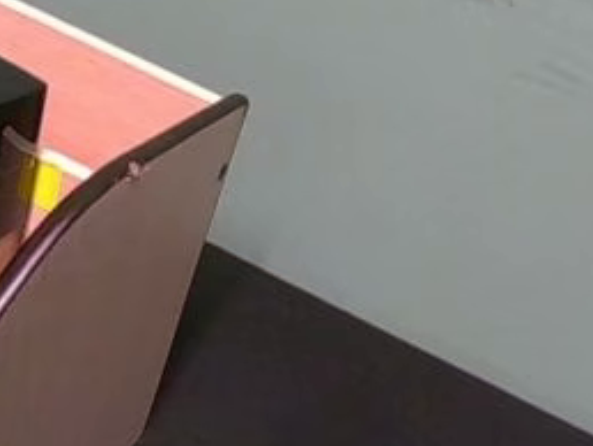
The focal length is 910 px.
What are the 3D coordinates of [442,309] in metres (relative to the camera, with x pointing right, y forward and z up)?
(0.073, 0.448, -0.043)

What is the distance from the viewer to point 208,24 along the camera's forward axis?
1.442 feet

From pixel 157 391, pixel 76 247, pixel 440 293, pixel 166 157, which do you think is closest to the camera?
pixel 76 247

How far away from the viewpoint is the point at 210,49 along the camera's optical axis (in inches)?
17.48

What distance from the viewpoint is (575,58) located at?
14.98 inches

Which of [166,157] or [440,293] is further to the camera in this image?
[440,293]

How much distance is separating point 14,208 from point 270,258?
250mm

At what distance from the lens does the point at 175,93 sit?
0.895 feet

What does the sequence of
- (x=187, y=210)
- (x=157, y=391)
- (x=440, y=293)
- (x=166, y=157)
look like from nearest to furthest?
(x=166, y=157)
(x=187, y=210)
(x=157, y=391)
(x=440, y=293)

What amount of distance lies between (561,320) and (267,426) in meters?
0.158

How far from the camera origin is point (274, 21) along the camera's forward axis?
1.399 feet

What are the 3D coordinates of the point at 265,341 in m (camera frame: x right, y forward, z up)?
(-0.013, 0.404, -0.052)

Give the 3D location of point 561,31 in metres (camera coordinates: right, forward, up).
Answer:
(0.114, 0.379, 0.082)

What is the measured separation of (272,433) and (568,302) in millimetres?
159

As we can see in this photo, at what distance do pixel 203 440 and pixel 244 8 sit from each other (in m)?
0.203

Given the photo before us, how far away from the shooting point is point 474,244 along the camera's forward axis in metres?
0.429

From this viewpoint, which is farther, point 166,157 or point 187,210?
point 187,210

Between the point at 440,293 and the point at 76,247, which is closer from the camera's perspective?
the point at 76,247

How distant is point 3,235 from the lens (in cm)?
23.1

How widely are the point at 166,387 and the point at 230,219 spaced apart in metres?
0.133

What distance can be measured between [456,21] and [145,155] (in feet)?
0.708

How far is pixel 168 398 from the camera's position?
14.02 inches

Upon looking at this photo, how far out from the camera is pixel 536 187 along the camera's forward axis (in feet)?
1.336
